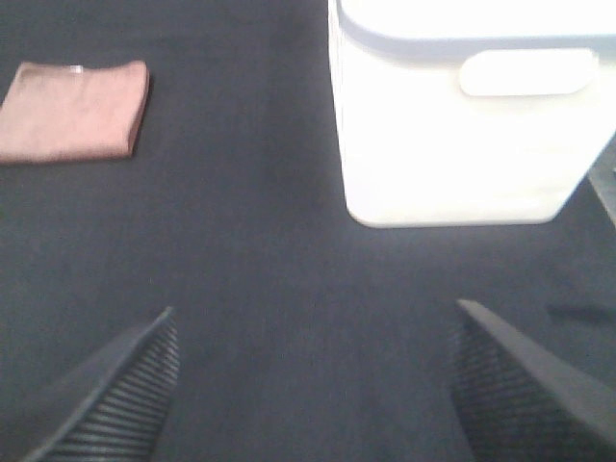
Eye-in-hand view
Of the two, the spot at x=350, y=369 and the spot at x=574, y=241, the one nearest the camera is the spot at x=350, y=369.
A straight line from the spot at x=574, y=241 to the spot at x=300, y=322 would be 27.3 centimeters long.
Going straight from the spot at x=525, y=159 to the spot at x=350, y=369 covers 22.1 centimeters.
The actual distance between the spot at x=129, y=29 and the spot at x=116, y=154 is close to 27.7 centimeters.
